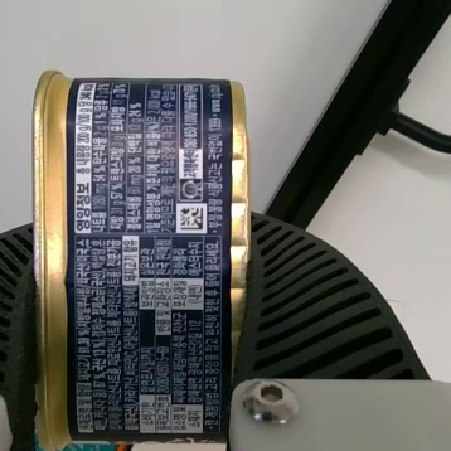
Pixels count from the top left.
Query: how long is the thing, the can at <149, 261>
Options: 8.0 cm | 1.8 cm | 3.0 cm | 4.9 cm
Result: 8.0 cm
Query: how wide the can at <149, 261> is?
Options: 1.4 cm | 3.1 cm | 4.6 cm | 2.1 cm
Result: 4.6 cm
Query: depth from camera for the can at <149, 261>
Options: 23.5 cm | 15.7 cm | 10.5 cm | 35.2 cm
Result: 10.5 cm
